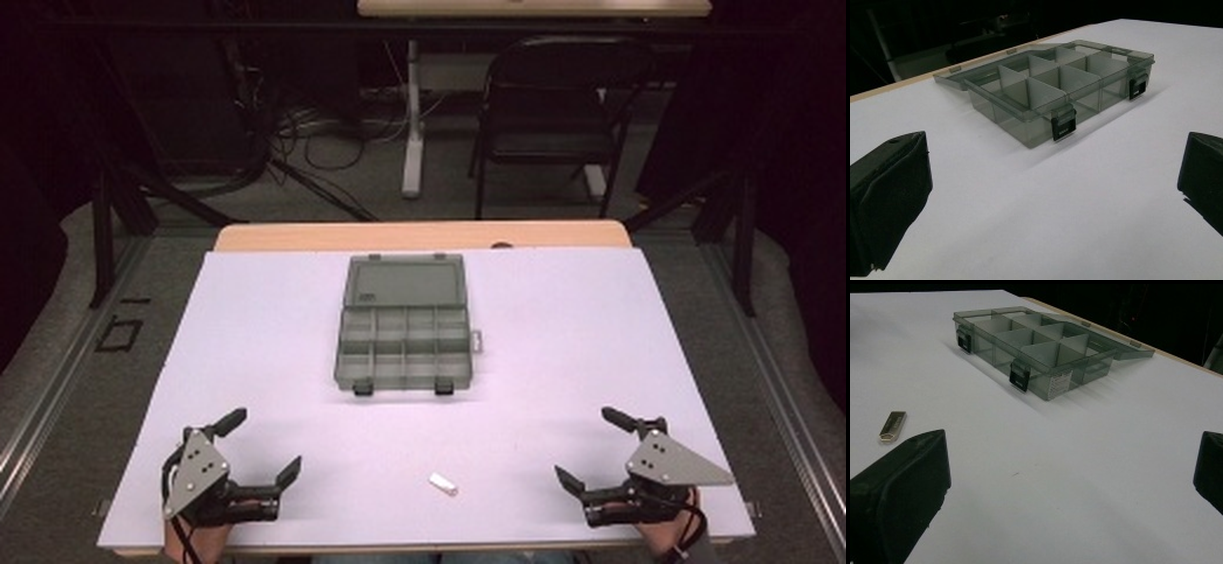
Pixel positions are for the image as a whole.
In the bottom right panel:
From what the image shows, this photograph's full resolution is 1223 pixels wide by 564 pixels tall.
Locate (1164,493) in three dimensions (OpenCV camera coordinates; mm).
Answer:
(104, 56, 199)

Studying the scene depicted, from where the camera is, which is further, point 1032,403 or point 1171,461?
point 1032,403

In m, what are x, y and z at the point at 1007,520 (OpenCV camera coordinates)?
(-0.019, 0.063, 0.168)

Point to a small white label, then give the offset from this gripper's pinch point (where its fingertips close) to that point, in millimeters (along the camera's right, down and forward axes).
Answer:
(1060, 384), offset (12, -50, 168)

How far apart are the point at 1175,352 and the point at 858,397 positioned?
1758 millimetres

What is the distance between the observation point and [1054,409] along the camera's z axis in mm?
273

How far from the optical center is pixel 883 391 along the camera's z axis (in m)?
0.262

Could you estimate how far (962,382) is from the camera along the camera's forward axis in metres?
0.295

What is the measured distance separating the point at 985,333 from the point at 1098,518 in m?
0.246

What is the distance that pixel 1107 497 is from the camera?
19.1 centimetres

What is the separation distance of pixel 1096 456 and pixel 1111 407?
8.6 centimetres

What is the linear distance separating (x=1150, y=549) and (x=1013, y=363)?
0.704 feet

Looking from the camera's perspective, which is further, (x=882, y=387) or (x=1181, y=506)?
(x=882, y=387)

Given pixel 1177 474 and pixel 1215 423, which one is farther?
pixel 1215 423

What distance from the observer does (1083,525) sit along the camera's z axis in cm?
17.1

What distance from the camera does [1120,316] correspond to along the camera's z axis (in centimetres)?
195.1

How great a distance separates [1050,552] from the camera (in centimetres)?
15.4

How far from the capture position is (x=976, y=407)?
0.261m
